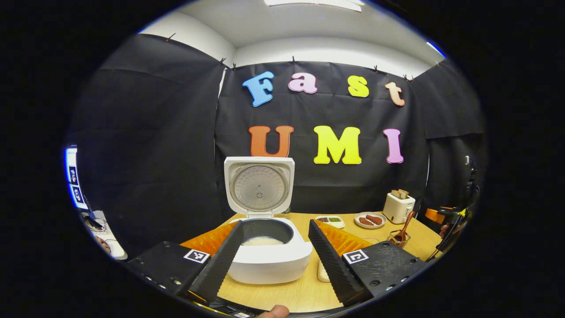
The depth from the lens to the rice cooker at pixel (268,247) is 25.2 cm.
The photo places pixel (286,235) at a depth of 39.8 cm.
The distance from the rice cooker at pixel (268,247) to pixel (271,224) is 20.3 cm.
